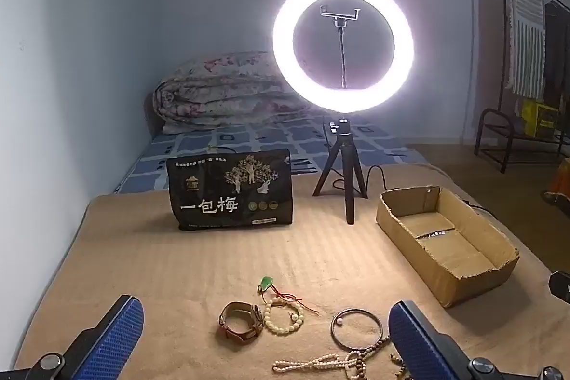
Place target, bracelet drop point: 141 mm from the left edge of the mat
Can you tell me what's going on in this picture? Several bracelets and other jewelry lie on a brown surface in front of a black bag, an open box and a lit ring light, with a bed behind them.
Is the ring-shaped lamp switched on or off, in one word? On
Is it the folded quilt at (223, 92) or the black snack bag at (231, 190) that's closer to the camera? Answer in a sentence. Of the folded quilt at (223, 92) and the black snack bag at (231, 190), the lower depth value goes to the black snack bag.
What is the length of the black snack bag at (231, 190) at its widest or tallest, whichever is longer, in mm? Answer in a sentence. Measured along its longest side, the black snack bag at (231, 190) is about 232 millimeters.
Before I do anything, I need to know how wide the black snack bag at (231, 190) is. Use mm. Answer in a sentence. The real-world width of the black snack bag at (231, 190) is close to 141 millimeters.
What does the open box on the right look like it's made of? Brown cardboard
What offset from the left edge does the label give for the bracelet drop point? The label gives an offset of 141 mm.
